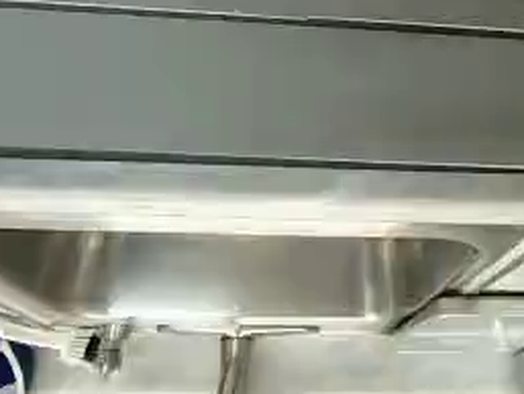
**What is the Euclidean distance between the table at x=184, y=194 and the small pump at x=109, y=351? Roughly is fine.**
50 centimetres

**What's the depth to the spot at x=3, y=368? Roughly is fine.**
81 centimetres

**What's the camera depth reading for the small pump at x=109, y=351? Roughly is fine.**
81 centimetres

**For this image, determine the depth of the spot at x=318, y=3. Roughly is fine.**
45 centimetres

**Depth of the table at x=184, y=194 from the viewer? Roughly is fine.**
39 centimetres

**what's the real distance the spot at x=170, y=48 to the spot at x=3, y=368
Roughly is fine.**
59 centimetres

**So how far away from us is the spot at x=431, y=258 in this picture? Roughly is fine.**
59 centimetres

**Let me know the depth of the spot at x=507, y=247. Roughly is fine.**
44 centimetres

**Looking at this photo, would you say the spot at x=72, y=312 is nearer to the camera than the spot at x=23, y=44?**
no

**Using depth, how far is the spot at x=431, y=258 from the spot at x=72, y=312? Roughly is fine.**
50 centimetres

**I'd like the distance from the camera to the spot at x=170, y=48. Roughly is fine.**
43 centimetres

